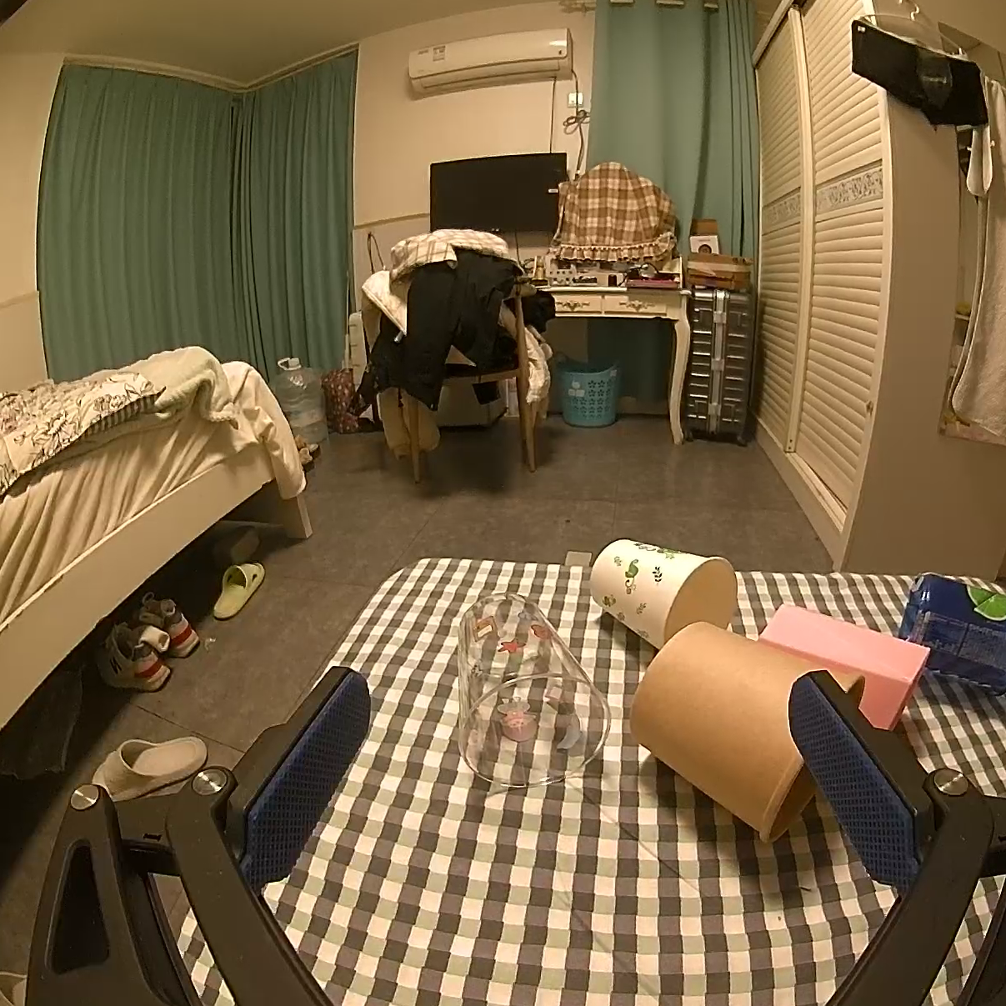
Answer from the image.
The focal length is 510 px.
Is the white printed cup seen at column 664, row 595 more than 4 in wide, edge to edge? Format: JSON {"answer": false}
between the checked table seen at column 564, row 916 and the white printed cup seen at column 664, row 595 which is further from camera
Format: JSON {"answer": "white printed cup"}
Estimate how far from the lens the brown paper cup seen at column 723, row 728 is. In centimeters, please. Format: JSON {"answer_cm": 18.9}
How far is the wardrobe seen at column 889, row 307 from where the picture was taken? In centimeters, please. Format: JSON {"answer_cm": 95.0}
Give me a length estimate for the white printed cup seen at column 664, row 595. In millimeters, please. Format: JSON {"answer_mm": 99}
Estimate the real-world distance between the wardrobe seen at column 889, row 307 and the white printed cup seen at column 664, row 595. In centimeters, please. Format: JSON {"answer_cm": 109.5}
